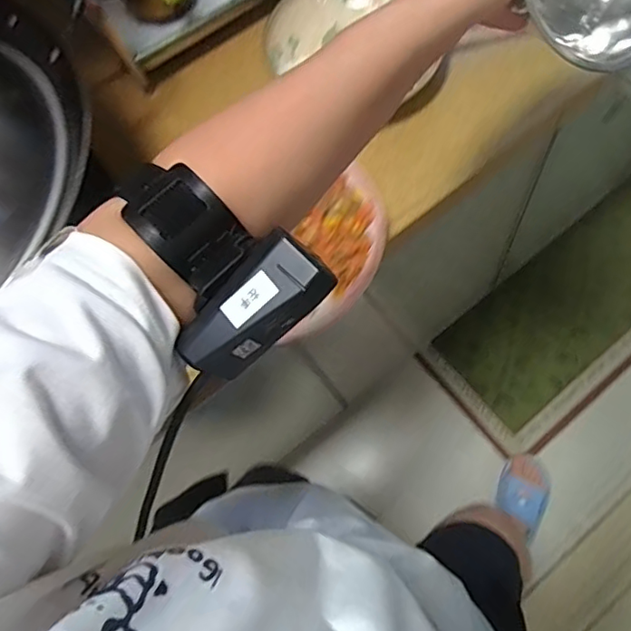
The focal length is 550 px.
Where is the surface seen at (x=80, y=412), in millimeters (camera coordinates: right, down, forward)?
(-79, 32, 204)

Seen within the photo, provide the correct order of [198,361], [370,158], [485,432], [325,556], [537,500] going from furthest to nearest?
1. [485,432]
2. [537,500]
3. [370,158]
4. [325,556]
5. [198,361]

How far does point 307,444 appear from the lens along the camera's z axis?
4.173 feet

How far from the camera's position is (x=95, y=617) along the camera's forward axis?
0.198 metres

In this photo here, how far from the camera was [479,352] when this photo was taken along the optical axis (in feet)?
4.233

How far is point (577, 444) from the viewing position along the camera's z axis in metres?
1.213

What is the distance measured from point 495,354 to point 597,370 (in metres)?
0.238

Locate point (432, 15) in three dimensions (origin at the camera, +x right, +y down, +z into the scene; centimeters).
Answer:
(6.0, -15.4, 26.8)

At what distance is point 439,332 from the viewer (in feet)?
4.152

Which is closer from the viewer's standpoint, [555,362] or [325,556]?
[325,556]

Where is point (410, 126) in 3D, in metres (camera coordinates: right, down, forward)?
(0.105, -0.209, 0.589)

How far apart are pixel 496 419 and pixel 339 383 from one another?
37.0cm

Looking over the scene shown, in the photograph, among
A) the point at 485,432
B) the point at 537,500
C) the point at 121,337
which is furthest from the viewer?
the point at 485,432

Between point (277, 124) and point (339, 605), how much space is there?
23.0 cm

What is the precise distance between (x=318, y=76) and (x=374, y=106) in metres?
0.036

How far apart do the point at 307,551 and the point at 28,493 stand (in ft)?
0.521

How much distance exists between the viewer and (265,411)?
1.267 m

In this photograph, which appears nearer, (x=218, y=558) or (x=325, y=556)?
(x=218, y=558)

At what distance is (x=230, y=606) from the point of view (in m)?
0.236

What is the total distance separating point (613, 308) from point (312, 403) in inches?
30.17

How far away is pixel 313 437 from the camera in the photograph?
4.177ft

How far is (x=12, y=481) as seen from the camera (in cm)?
18.1

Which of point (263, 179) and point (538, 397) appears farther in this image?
point (538, 397)
